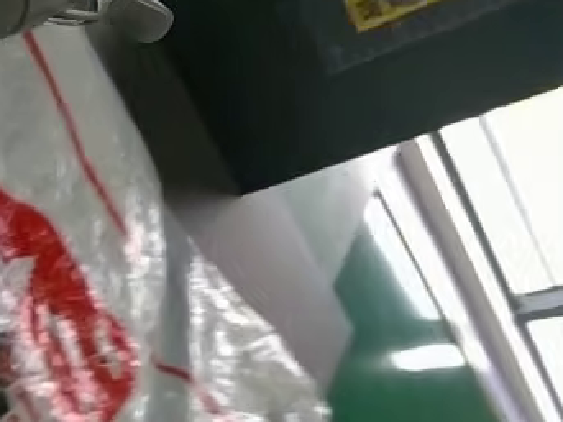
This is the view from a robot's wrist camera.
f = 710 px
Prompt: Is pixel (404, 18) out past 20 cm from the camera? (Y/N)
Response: Y

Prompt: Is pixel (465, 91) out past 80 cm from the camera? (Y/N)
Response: N

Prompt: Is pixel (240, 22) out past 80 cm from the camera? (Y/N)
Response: N

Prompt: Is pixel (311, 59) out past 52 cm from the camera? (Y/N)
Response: N

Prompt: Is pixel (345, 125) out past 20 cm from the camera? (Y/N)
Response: Y

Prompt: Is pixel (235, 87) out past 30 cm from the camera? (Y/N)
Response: Y

